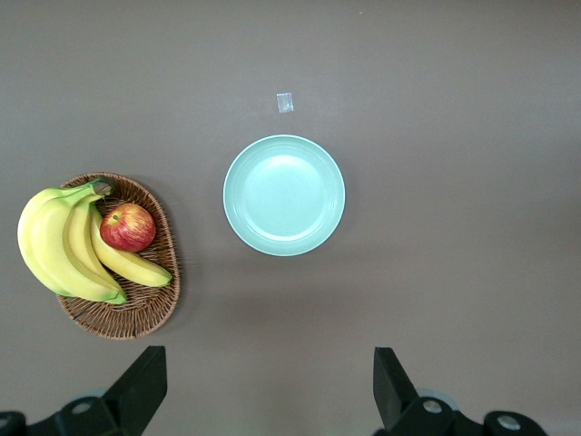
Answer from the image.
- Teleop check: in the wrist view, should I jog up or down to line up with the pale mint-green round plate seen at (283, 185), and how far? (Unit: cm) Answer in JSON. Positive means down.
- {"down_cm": -8.5}
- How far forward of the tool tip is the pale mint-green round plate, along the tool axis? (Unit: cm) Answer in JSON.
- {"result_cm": 43.4}
